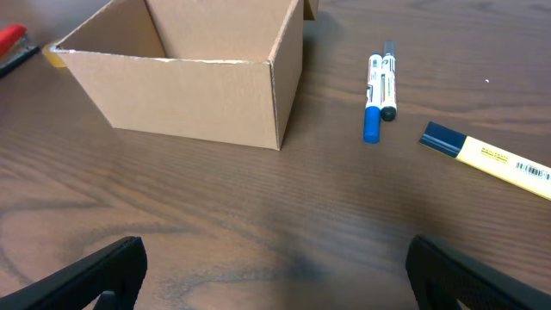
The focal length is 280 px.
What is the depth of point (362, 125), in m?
0.29
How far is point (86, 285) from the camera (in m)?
0.07
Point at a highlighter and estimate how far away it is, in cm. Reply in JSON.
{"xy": [517, 170], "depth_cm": 22.6}
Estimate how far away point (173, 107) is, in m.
0.26
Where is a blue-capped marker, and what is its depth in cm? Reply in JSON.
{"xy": [372, 120], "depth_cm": 27.0}
